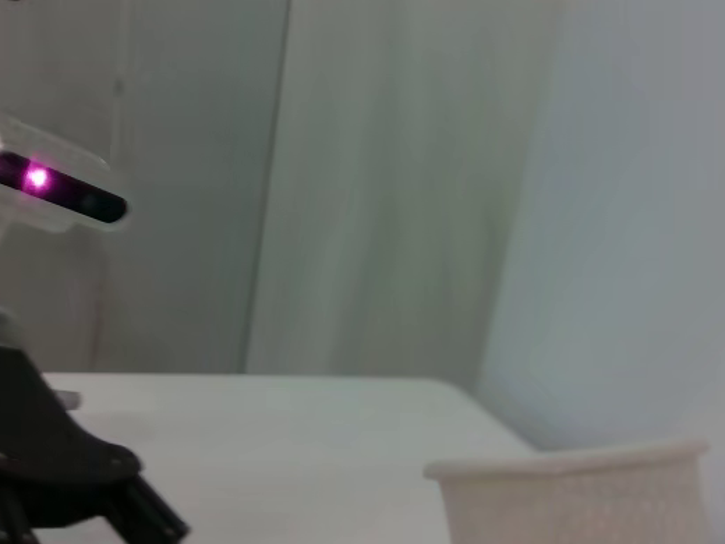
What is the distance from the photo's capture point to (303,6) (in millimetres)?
1342

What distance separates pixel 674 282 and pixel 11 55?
1.02 m

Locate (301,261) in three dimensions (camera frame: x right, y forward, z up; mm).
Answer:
(-93, 1302, 16)

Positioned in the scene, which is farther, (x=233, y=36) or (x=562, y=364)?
(x=233, y=36)

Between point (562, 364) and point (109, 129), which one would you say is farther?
point (109, 129)

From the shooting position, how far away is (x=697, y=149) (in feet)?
2.05

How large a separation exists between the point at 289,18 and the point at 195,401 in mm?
764

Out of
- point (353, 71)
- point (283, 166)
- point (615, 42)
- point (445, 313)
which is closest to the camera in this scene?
point (615, 42)

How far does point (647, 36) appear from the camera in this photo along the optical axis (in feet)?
2.24

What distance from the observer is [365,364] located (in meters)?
1.10

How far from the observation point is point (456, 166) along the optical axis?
0.95m

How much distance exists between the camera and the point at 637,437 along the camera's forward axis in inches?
25.58

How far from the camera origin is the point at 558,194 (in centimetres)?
77.2

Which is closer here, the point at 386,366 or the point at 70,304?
the point at 386,366

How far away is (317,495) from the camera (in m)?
0.59

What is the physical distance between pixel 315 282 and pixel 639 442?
0.68m

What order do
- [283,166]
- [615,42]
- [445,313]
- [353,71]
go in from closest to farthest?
[615,42] < [445,313] < [353,71] < [283,166]

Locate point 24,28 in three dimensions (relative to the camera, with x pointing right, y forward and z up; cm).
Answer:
(-48.7, 124.0, 35.2)

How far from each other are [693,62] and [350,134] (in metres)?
0.61

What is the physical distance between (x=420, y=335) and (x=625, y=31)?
1.383 ft

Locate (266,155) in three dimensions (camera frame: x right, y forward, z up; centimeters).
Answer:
(-15.1, 133.6, 18.4)

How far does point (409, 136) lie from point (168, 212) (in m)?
0.47

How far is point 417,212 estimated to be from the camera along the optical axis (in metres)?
1.01
